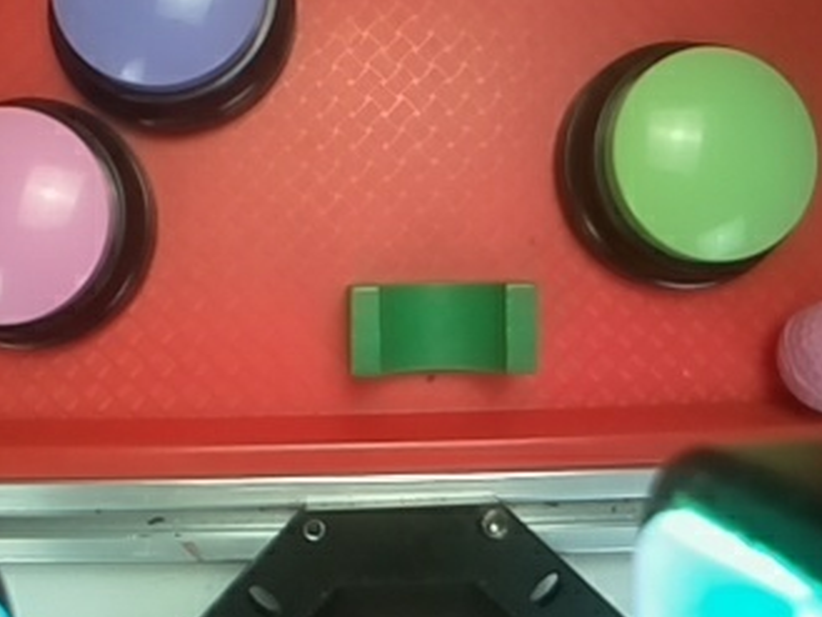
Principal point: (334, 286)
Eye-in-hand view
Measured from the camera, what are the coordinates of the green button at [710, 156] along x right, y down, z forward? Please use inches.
(4.8, -1.7, 10.5)
